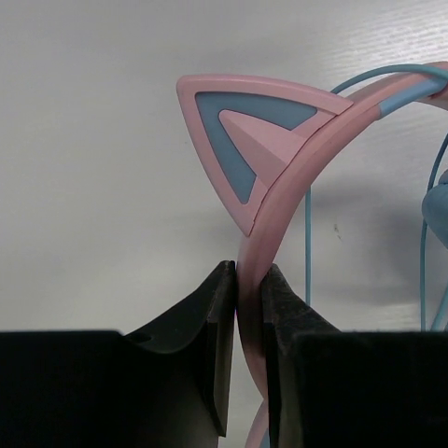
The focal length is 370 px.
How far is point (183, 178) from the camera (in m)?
0.281
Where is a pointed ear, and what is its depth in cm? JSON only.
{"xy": [248, 123], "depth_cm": 11.0}
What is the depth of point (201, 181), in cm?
27.9
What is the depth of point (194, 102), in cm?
10.9
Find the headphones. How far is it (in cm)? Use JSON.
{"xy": [265, 134], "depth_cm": 11.1}
